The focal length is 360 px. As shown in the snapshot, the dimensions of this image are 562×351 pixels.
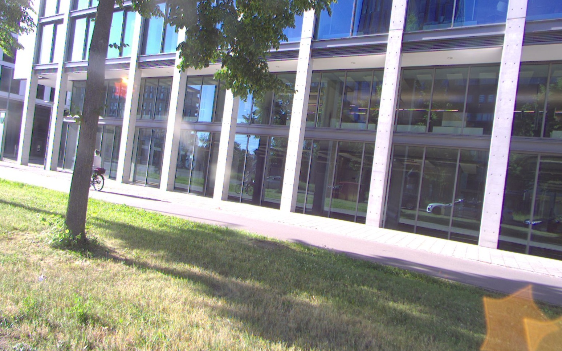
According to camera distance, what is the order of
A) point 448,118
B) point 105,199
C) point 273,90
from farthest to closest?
point 448,118
point 105,199
point 273,90

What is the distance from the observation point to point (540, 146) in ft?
42.9

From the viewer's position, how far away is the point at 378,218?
44.9ft

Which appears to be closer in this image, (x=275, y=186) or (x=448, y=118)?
(x=448, y=118)

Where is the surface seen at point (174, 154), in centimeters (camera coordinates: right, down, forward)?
(-578, -112, 1921)

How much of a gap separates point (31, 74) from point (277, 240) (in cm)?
2759

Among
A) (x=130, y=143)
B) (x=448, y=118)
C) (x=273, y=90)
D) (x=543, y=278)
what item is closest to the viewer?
(x=273, y=90)

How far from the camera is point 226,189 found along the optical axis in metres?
17.5

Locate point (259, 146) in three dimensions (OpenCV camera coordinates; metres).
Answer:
(-1.25, -1.60, 20.53)

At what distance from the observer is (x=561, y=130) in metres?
23.0

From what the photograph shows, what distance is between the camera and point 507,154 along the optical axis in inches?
469

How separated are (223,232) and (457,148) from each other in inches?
406

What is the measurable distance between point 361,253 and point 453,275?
77.3 inches

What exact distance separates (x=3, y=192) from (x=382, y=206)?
494 inches

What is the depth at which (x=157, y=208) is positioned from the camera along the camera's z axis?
12117mm

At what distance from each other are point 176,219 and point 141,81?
14.1 metres

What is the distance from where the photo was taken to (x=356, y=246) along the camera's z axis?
30.8ft

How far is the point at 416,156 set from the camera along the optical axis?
2500 cm

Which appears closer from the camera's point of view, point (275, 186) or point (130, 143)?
point (130, 143)

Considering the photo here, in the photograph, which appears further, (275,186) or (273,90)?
(275,186)

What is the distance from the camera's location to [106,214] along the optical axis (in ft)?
28.4

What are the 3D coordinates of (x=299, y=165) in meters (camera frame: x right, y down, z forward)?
(0.81, -0.43, 15.74)

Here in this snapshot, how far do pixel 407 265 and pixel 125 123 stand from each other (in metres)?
18.1
